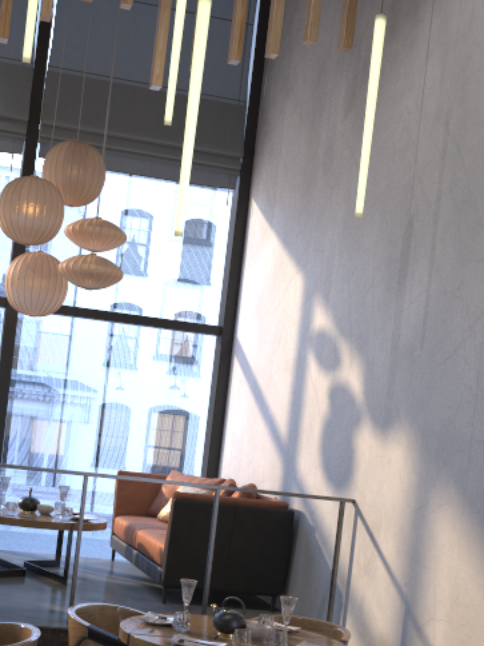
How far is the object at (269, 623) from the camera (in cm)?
591.6
